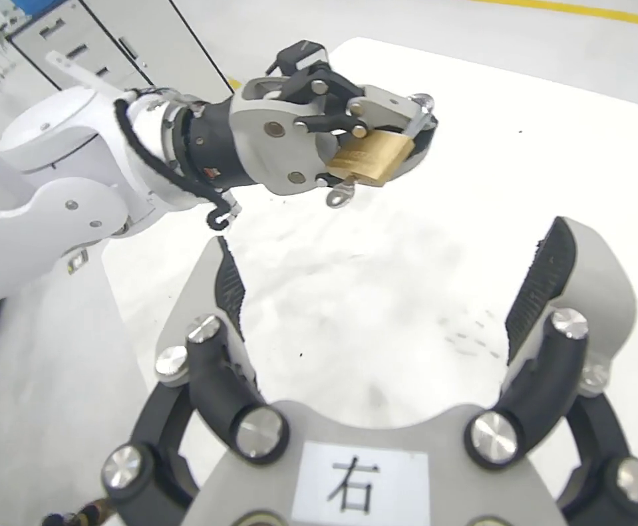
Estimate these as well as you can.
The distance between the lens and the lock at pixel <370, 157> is 7.0 inches.
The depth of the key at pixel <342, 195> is 8.3 inches.
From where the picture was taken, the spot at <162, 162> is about 7.8 inches away.
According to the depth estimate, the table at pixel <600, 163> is 10.4 inches from the camera.
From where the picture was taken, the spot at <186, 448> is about 13.3 inches away.
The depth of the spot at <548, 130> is 12.0 inches.
